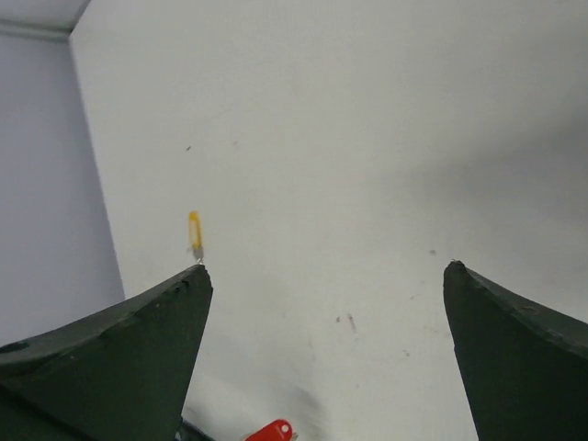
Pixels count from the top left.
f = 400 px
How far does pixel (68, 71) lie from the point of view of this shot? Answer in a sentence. Looking through the camera, pixel (68, 71) is about 80.8 centimeters away.
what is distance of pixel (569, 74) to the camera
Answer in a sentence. The camera is separated from pixel (569, 74) by 18.5 centimeters.
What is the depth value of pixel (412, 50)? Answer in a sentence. The depth of pixel (412, 50) is 24.8 centimeters.
